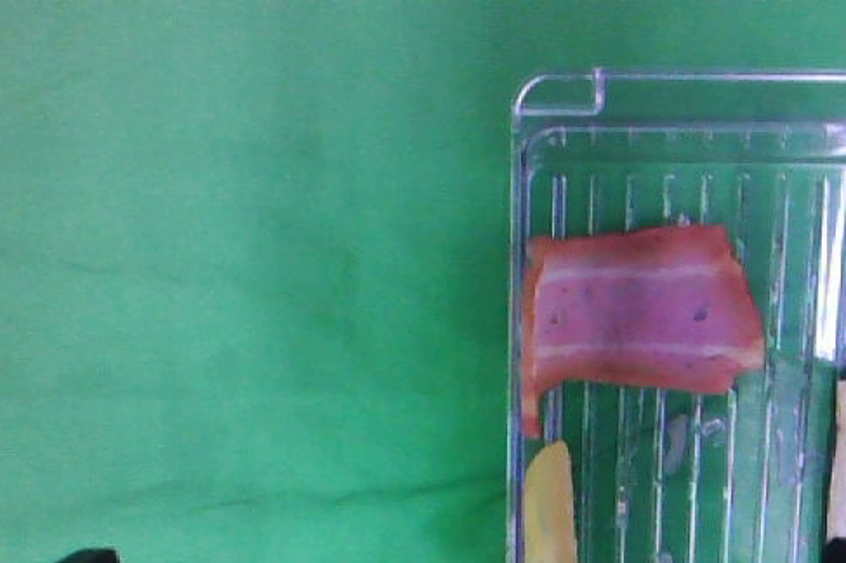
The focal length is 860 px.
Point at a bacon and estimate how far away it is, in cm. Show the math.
Pixel: (650, 308)
Edges: (523, 337), (760, 317)
Span in pixels = sqrt((760 - 523)^2 + (337 - 317)^2) = 238 px
Actual span ≈ 7.0 cm
Depth = focal length * actual span / span in pixels = 860 * 7.0 / 238 = 25.3 cm
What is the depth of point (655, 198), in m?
0.26
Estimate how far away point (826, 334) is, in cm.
26.4
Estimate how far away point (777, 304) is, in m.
0.26
